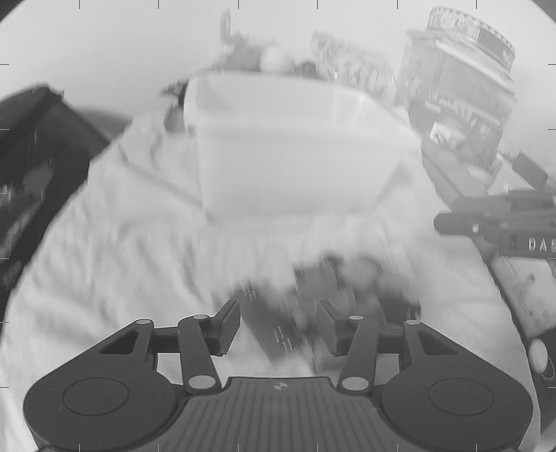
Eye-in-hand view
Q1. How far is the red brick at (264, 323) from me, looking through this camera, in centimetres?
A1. 19.0

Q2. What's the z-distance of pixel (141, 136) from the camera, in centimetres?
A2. 35.5

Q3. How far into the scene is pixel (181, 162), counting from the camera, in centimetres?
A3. 34.0

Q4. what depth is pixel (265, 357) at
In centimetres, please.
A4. 19.2

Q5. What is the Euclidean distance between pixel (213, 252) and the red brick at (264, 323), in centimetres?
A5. 9.6

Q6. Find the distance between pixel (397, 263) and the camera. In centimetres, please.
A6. 25.6

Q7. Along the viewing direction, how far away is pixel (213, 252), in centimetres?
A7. 25.1

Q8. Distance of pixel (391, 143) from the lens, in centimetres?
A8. 23.9

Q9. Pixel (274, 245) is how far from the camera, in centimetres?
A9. 27.1

